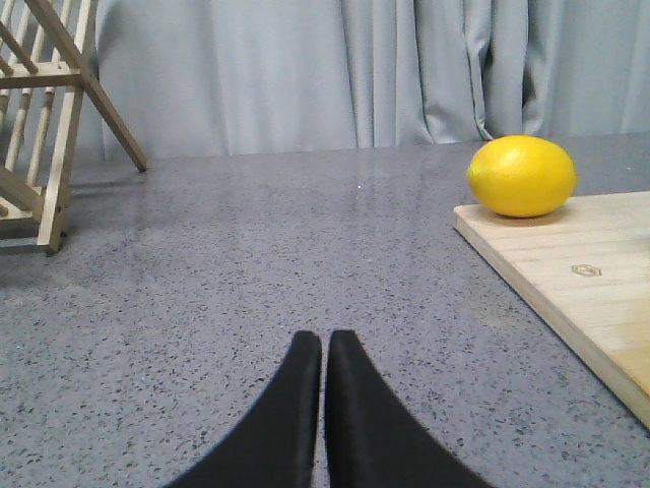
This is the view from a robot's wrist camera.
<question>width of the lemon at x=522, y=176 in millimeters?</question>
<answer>82 millimetres.</answer>
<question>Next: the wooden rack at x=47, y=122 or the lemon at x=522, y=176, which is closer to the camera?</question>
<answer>The lemon.</answer>
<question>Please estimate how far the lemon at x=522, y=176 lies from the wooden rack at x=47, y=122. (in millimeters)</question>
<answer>444 millimetres.</answer>
